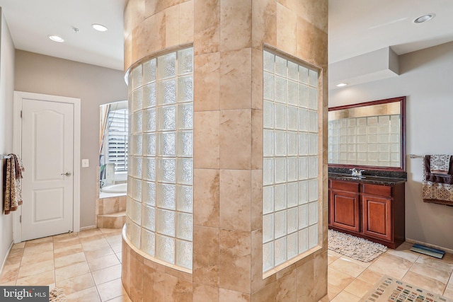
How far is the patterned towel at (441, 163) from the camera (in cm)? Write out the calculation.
Endpoints: (429, 164), (449, 164)
Real size ≈ 24.9 cm
Apparent size = 449 - 429 = 20 px
Focal length ≈ 240 px
Depth = focal length × real size / apparent size = 240 × 24.9 / 20 = 298.8 cm
